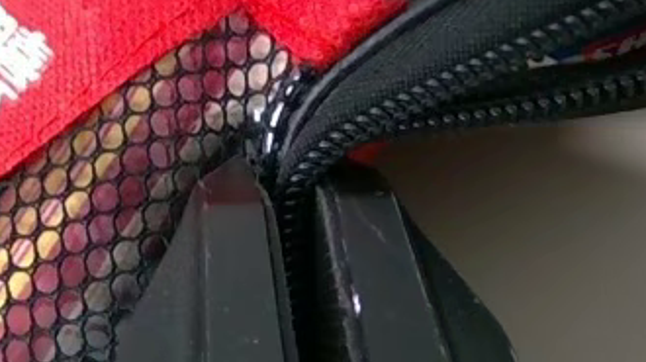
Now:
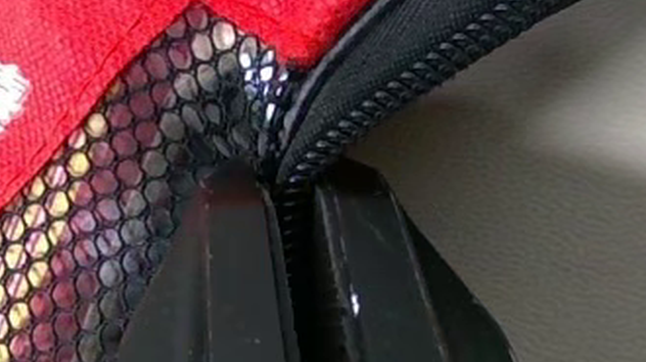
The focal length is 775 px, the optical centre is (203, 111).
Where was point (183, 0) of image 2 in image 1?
moved
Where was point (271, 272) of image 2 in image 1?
on the gripper
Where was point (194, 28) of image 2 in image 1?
moved
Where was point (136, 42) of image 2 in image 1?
moved
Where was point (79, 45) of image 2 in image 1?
moved
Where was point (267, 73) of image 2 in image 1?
moved
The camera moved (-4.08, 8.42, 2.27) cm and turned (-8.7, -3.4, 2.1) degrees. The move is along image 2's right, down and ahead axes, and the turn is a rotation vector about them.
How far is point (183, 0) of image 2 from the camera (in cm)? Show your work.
Same point in image 1: it moved, so can't triangulate
Estimated depth ≈ 10.1 cm
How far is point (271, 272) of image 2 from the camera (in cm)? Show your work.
Same point in image 1: it moves with the camera, so can't triangulate
Estimated depth ≈ 6.9 cm
